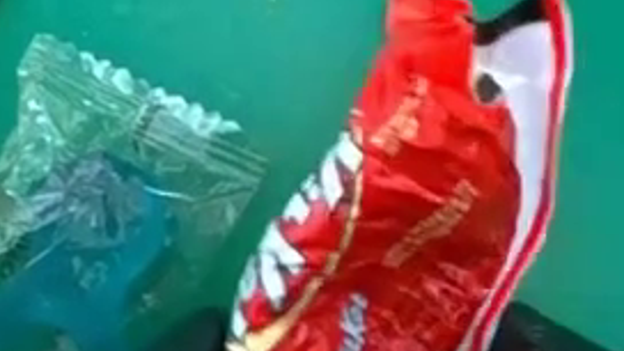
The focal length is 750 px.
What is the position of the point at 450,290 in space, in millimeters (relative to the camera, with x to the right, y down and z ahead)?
(17, 14, 92)

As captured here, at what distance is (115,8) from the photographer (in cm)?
11.6

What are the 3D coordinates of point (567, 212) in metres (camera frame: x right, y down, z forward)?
(0.038, 0.006, 0.112)

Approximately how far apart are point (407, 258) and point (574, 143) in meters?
0.040

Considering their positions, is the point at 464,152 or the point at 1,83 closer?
the point at 464,152

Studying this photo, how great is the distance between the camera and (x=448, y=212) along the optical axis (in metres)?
0.089

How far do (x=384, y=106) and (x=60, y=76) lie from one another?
0.161ft

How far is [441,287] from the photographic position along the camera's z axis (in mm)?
91

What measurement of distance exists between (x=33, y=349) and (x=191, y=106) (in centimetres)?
4.1

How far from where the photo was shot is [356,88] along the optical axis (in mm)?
115

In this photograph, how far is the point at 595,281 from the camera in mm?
111

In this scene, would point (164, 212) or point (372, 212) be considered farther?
point (164, 212)

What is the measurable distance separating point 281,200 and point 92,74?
0.033 metres

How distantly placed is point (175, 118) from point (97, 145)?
1.2 centimetres

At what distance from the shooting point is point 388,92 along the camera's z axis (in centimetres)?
9.0

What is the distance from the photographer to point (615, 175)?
0.113 m

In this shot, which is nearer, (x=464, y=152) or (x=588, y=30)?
(x=464, y=152)

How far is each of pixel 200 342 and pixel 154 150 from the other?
0.032 metres

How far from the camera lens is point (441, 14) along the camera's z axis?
0.097m

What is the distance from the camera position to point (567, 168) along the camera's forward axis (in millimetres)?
113

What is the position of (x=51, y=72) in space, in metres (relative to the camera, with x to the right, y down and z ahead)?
(-0.038, -0.015, 0.107)
